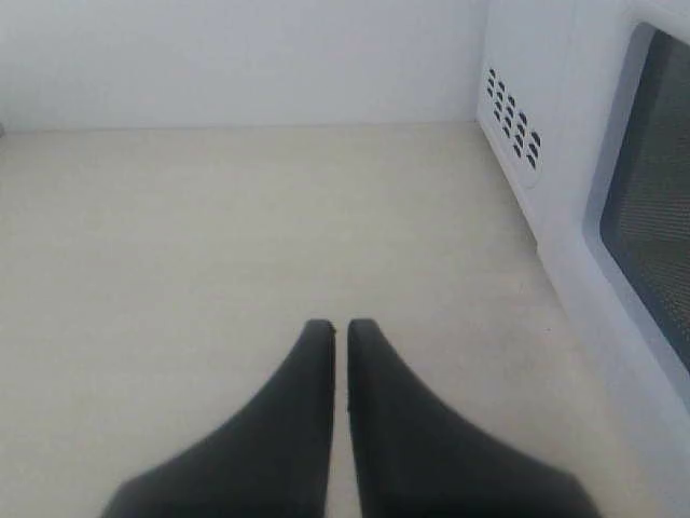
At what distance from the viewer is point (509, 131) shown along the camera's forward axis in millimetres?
484

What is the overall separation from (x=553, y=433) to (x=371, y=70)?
1.404 ft

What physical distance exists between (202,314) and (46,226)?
0.20 meters

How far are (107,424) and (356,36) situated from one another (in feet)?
1.46

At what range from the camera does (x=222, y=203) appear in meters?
0.51

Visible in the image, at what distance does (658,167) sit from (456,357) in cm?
16.0

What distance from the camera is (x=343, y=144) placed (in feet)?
1.99

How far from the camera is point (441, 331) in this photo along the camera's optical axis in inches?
14.35

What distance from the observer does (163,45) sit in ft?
1.92

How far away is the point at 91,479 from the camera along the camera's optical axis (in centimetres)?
28.3

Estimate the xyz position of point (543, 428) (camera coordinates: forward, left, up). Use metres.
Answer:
(0.302, -0.113, -0.109)

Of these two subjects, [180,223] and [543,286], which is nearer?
[543,286]

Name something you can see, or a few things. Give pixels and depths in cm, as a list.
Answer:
- white wall [238, 55]: 58.9 cm

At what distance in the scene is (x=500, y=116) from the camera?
0.51 m

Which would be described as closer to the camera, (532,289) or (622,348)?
(622,348)

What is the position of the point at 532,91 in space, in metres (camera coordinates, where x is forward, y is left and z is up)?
(0.418, -0.148, 0.113)

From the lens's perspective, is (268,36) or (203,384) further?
(268,36)

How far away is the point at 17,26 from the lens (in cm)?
57.4
